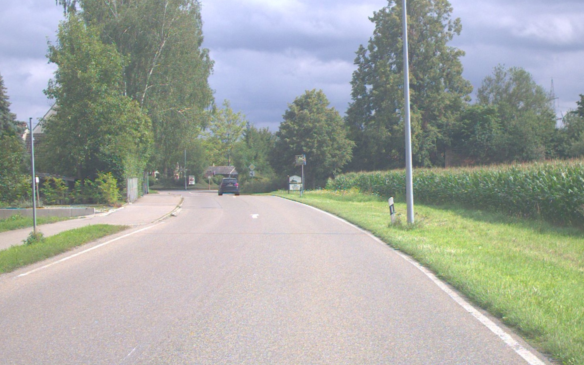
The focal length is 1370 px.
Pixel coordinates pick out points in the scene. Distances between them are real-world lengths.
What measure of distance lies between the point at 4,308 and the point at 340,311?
4120 millimetres

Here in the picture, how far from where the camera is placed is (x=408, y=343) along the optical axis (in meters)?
12.2

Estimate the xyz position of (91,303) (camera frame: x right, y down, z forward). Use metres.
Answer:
(-2.39, 1.43, 16.38)

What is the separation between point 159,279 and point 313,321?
6342mm

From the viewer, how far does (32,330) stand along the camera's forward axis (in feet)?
44.6

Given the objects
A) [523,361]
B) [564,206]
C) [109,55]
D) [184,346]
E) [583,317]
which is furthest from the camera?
[109,55]

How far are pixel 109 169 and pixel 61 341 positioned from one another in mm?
66026

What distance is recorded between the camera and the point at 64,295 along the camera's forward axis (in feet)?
58.2

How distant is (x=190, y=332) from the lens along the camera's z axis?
13056mm

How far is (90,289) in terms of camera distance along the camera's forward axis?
1870 cm

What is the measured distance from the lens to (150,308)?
15.7m

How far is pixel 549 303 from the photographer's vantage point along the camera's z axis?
1461cm

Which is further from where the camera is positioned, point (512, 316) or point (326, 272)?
point (326, 272)

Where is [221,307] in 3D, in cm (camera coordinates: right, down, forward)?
(-81, 142, 1558)

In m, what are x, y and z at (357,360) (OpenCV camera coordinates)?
(0.53, 1.42, 10.99)

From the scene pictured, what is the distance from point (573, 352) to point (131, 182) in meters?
58.8

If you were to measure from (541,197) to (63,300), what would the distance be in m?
32.7

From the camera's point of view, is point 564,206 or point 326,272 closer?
point 326,272

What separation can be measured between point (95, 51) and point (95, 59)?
5.28 feet

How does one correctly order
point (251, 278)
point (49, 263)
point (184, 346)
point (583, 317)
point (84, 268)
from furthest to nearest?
point (49, 263) → point (84, 268) → point (251, 278) → point (583, 317) → point (184, 346)

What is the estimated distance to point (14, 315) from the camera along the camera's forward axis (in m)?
15.3

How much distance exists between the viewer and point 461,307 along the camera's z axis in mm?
15599

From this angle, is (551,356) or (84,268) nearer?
(551,356)
